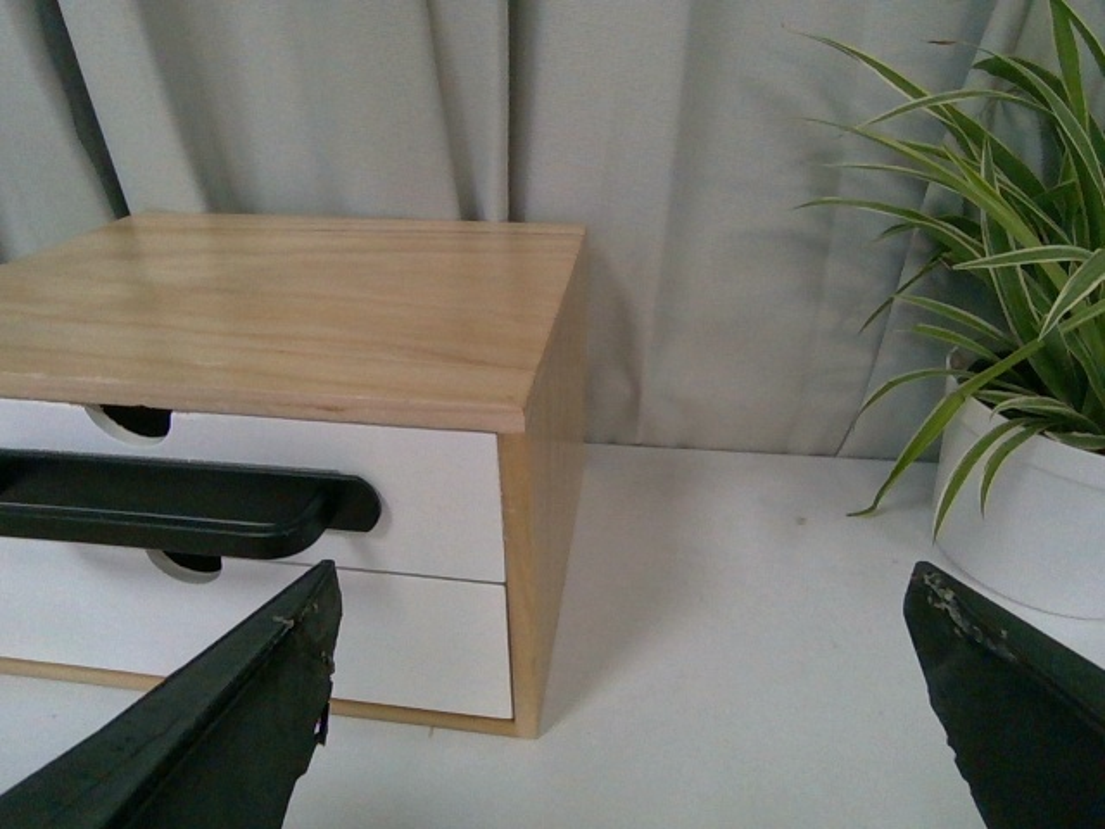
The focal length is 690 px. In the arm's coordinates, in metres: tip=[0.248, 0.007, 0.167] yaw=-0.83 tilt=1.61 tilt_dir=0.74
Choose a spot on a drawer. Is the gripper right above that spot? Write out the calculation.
Drawer: at (434, 475)
Where the gripper would land: below the image
Error right in the image ≈ -0.058 m
Error up in the image ≈ 0.159 m
Image right, in the arm's axes = (cos(yaw), sin(yaw)) = (cos(-0.83), sin(-0.83)) = (0.675, -0.738)
Image up, in the arm's axes = (-sin(yaw), cos(yaw)) = (0.738, 0.675)
Move = error right × image right + error up × image up = -0.058 × (0.675, -0.738) + 0.159 × (0.738, 0.675) = (0.078, 0.150) m
New position = tip + move = (0.248, 0.007) + (0.078, 0.150) = (0.326, 0.157) m
Distance to move = √(0.078² + 0.150²) = 0.169 m
Lined up (within 0.02 m)? 0.169 ≥ 0.02, so no
